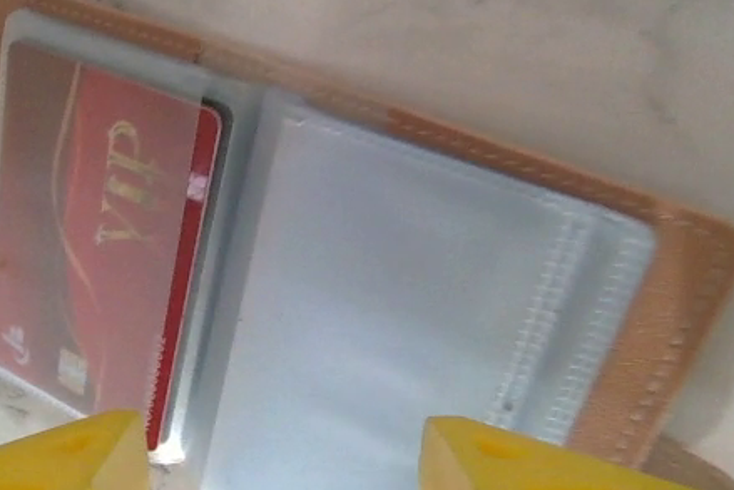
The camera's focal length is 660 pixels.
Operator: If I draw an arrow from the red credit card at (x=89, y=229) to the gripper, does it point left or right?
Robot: right
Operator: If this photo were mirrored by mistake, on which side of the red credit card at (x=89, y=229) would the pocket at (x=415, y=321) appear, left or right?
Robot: left
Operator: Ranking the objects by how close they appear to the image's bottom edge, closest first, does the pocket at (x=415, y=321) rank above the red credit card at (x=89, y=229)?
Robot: yes
